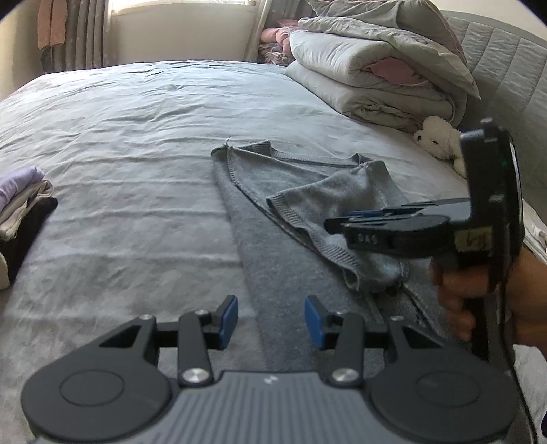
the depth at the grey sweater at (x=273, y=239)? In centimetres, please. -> Roughly 22.7 cm.
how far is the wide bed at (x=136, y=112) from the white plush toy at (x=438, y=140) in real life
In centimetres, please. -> Roughly 72.3 cm.
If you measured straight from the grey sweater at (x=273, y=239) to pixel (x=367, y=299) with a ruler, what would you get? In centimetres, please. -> Roughly 9.6 cm.
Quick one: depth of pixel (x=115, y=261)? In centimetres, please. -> Roughly 18.7 cm.
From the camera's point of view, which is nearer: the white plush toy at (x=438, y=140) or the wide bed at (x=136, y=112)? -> The wide bed.
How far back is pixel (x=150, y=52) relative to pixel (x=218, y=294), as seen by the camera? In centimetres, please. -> Roughly 142.6 cm.
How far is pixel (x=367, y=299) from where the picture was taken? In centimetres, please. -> Roughly 19.3 cm.
